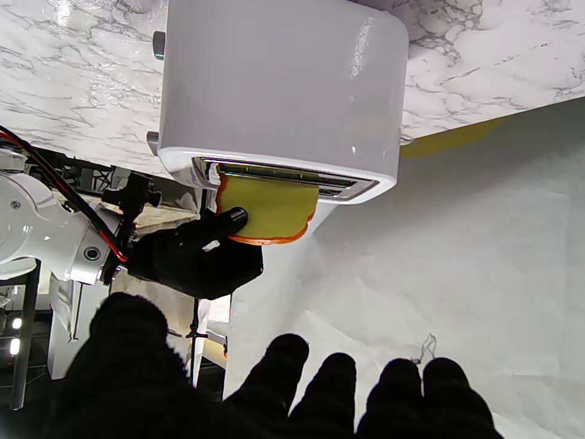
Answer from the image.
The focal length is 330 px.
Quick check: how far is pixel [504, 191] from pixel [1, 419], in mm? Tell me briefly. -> The distance is about 6153 millimetres.
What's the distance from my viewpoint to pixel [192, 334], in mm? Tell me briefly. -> That's 1563 millimetres.
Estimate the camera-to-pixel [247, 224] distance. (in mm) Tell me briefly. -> I'd estimate 351 millimetres.
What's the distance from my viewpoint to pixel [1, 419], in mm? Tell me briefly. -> About 4297 millimetres.
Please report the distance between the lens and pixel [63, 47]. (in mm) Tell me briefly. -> About 432 millimetres.
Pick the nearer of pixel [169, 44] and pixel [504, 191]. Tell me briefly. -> pixel [169, 44]
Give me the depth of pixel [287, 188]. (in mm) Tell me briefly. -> That's 354 millimetres.
